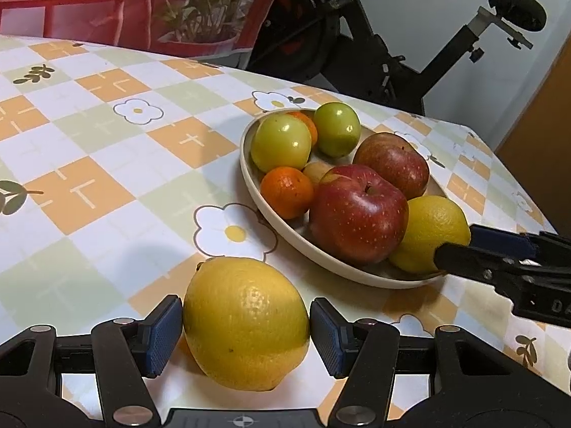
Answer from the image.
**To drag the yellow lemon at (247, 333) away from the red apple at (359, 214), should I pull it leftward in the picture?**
yes

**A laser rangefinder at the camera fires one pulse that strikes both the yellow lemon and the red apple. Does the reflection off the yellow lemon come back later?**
no

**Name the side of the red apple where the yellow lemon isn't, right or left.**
right

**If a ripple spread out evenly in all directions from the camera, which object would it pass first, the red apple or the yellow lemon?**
the yellow lemon

